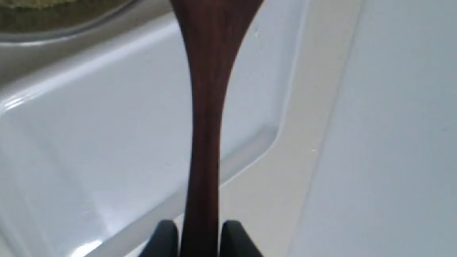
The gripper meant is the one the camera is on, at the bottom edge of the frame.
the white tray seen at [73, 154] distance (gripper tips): 14.5 cm
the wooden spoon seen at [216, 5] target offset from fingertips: right: 0.5 cm, up: 7.0 cm, forward: 1.7 cm
